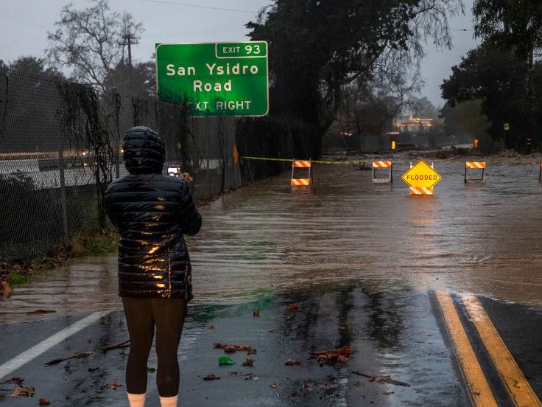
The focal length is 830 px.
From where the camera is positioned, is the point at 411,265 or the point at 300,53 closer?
the point at 411,265

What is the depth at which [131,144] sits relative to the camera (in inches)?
179

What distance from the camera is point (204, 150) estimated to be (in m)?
22.6

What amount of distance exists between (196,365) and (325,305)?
2369 millimetres

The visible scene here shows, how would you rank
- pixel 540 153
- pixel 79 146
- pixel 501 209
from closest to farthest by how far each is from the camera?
pixel 79 146 < pixel 501 209 < pixel 540 153

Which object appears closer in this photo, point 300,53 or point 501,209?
point 501,209

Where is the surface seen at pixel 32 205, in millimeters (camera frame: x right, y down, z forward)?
(-3223, 25, 11350)

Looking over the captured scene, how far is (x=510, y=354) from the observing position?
237 inches

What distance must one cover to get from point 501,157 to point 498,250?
1843 inches

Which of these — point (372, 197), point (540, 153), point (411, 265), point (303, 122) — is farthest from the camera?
point (540, 153)

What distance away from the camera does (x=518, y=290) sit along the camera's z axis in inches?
343

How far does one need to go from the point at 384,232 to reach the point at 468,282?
4.74 m

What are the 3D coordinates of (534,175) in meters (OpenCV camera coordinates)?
(10.33, -1.08, 32.24)

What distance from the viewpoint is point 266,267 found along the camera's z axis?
10631 mm

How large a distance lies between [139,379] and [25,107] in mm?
7261

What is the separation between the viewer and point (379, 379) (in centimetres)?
543

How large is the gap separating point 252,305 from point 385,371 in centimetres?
272

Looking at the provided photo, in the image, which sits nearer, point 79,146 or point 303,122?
point 79,146

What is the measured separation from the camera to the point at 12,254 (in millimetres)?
10717

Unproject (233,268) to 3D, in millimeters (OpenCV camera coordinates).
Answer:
(-481, 828, 10567)

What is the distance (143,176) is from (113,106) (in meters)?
10.2

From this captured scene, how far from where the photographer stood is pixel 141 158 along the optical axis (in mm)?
4535

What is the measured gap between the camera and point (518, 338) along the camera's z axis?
6536mm
